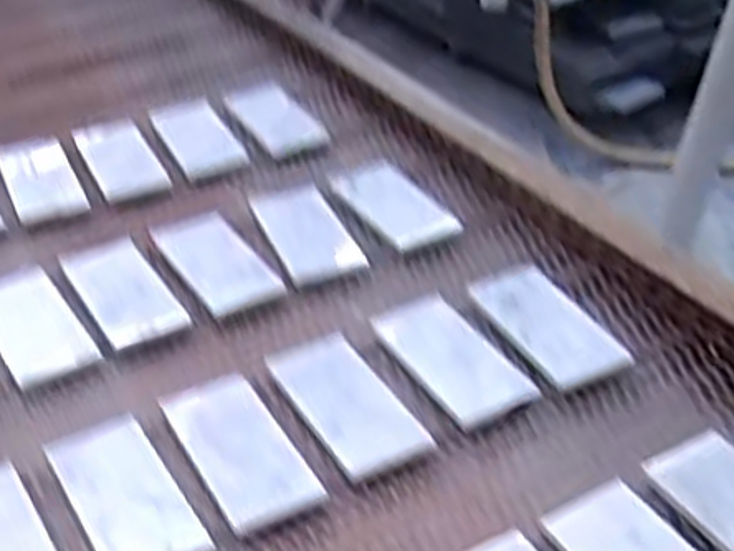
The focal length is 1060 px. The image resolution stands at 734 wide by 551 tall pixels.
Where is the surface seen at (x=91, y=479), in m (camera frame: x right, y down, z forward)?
(-0.221, 0.163, 0.841)

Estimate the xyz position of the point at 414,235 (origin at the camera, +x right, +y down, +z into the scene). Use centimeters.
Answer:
(5.2, -4.4, 118.6)

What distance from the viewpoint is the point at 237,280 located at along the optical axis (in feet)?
3.55

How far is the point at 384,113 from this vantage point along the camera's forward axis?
1437 mm

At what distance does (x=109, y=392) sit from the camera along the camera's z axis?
0.94 meters

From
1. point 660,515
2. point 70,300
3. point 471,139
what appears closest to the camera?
point 660,515

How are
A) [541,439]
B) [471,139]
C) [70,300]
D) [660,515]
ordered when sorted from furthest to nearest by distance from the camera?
[471,139] > [70,300] > [541,439] > [660,515]

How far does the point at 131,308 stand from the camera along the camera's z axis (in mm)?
1044

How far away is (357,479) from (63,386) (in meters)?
0.29

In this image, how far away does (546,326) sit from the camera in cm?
102.7

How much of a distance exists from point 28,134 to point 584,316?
77.4 centimetres

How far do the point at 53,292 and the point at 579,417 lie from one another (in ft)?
1.74

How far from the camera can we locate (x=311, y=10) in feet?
5.86

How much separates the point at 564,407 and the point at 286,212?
40.7 cm

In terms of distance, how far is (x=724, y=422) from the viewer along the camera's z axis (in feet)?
3.13

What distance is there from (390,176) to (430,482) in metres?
0.49

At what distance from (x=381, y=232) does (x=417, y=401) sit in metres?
0.29

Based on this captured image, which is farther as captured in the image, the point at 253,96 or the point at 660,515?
the point at 253,96

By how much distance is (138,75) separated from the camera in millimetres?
1569

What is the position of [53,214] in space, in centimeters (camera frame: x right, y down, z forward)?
(-36.4, -7.1, 121.4)

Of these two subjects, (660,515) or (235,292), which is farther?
(235,292)

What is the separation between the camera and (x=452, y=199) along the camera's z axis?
1265 mm

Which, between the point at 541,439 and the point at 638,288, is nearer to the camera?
the point at 541,439
